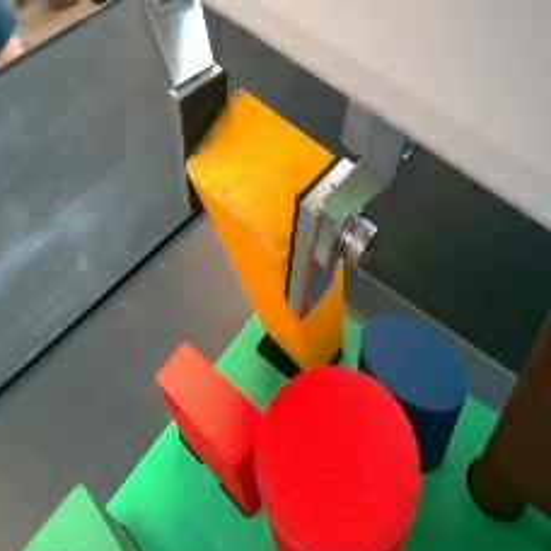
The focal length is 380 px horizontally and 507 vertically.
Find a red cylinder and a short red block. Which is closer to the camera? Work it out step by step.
Red cylinder: at (339, 460), depth ≈ 11.6 cm
Short red block: at (213, 419), depth ≈ 18.8 cm
Compare the depths: 11.6 < 18.8
Closer: red cylinder
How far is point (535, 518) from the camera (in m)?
0.188
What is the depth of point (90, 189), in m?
0.408
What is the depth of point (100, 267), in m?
0.401
